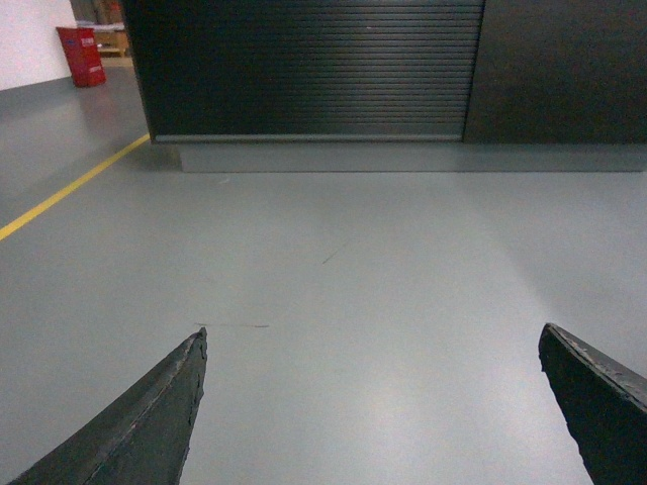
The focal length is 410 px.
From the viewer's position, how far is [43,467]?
0.06 m

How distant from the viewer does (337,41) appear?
1.44m

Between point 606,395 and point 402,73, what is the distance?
1.57 m

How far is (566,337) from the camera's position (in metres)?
0.10

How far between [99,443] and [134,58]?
1.67m

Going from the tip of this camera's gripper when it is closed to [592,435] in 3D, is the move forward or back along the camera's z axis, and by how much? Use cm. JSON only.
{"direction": "back", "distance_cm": 2.2}

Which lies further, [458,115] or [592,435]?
[458,115]

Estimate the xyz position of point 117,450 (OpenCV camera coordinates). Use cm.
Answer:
(-3.4, 3.2, 6.5)

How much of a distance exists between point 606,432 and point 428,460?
0.67 metres

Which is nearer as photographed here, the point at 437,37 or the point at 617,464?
the point at 617,464

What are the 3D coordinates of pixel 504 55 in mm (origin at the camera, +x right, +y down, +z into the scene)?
(601, -683, 1424)

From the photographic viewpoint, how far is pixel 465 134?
1.57 metres

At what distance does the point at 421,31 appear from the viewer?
4.632 feet

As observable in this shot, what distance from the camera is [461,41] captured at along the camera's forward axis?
142.4 centimetres

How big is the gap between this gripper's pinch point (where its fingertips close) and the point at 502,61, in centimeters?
161.2

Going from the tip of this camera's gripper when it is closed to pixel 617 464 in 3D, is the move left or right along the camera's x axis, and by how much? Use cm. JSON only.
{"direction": "right", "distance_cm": 4.3}

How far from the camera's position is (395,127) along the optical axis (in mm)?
1582

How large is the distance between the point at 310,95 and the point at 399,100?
13.13 inches

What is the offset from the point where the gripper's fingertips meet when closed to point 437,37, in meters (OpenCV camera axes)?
(0.355, -0.764, 1.318)

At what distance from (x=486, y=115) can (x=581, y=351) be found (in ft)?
5.30

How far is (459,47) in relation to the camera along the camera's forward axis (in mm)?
1434

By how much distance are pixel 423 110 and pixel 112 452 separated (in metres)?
1.63

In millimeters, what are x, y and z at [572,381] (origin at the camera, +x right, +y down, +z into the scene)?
(49, 27, 84)

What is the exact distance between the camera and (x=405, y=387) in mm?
789
